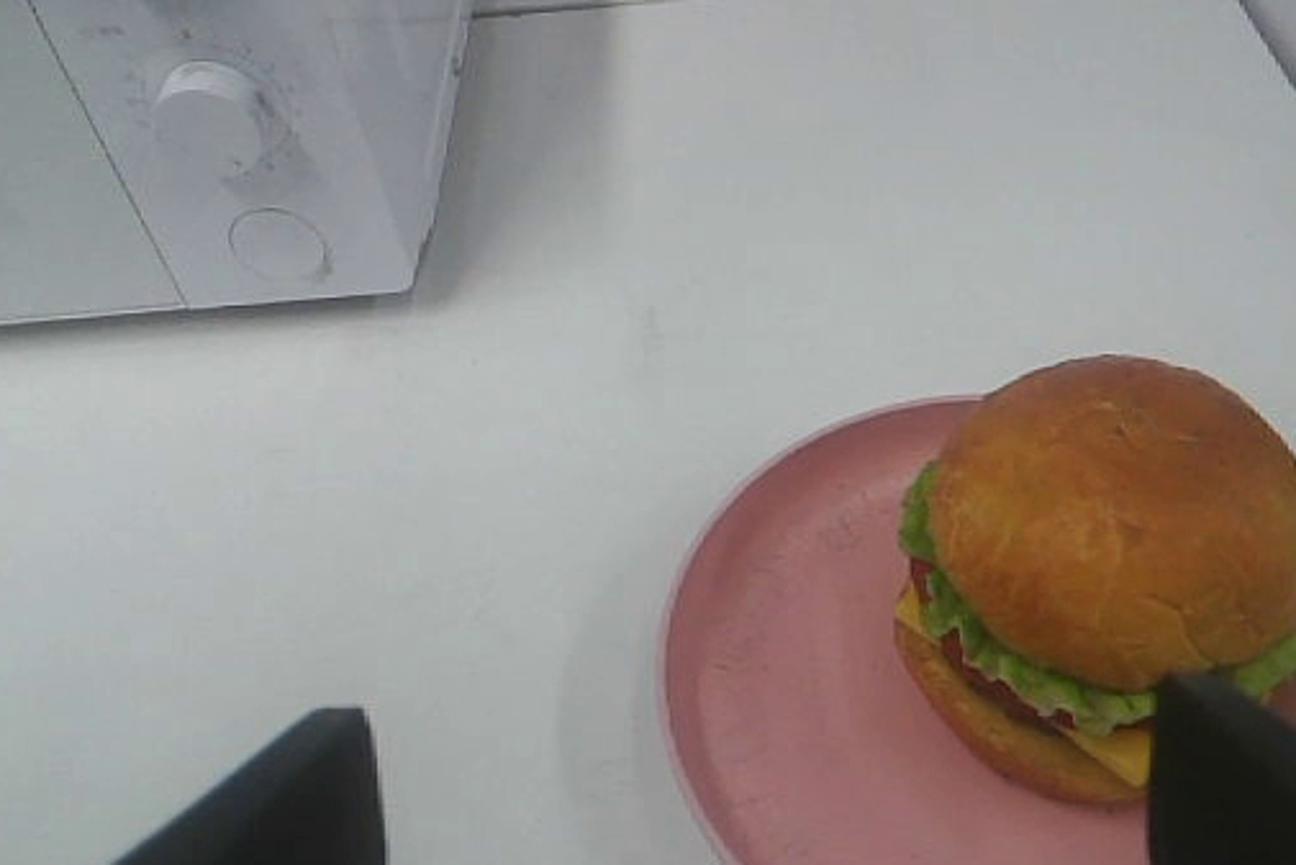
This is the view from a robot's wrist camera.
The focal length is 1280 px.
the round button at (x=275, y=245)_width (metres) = 0.035
